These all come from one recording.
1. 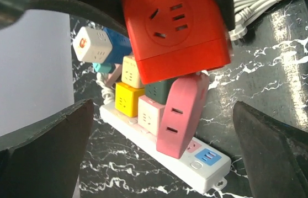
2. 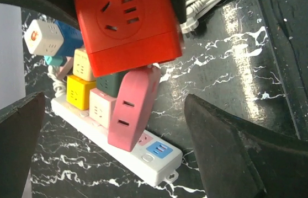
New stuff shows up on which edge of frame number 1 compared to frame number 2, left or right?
left

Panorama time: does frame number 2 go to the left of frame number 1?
no

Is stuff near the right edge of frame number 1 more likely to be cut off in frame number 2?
no

